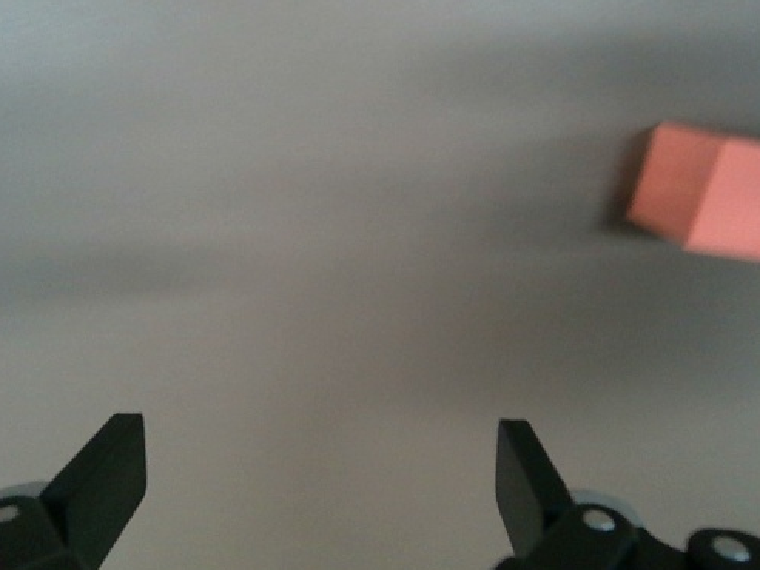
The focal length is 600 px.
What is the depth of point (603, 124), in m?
0.35
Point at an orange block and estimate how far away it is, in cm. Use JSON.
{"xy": [726, 196], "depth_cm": 30.4}
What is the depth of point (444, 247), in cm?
37.0
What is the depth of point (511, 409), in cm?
41.0
